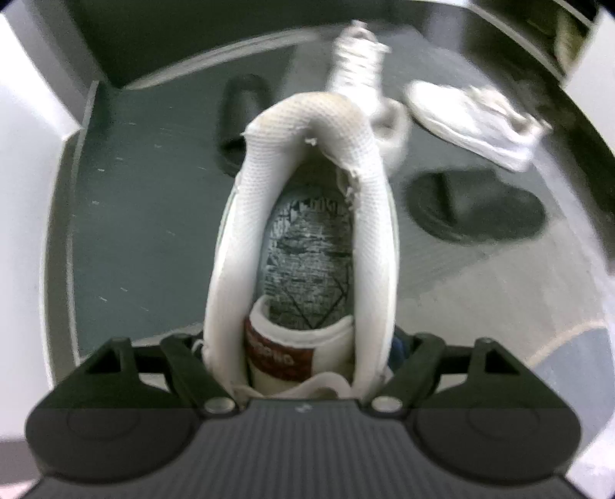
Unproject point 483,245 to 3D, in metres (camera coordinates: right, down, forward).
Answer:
(0.292, -0.017, 0.398)

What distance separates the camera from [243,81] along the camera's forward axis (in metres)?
0.489

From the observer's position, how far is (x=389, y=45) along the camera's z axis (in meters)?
0.593

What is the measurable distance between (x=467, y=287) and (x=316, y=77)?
52.7 centimetres

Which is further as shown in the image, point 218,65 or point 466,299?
point 218,65

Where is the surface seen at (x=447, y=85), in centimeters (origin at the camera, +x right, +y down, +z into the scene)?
(35.1, -41.7, 54.0)

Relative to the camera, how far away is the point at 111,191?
0.466 meters

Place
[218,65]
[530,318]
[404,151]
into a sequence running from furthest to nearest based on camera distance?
[218,65] → [404,151] → [530,318]

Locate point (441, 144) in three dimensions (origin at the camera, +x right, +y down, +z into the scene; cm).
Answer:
(26.0, -21.3, 46.8)

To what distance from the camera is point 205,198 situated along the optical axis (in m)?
0.447

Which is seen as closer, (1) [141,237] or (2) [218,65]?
(1) [141,237]

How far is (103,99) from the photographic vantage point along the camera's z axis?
18.91 inches

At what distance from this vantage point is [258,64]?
578 mm

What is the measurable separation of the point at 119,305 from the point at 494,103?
0.744 m

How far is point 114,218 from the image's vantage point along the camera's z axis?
0.444 m

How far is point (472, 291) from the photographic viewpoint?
376mm

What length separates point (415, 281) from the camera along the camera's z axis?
0.386 m

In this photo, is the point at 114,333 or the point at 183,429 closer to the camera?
the point at 183,429

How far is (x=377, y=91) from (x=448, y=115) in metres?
0.141

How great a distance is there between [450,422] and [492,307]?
1.342ft

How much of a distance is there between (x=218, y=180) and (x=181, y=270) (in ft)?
0.534

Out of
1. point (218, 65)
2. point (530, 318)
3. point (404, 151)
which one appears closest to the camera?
point (530, 318)

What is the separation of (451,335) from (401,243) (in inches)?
6.13
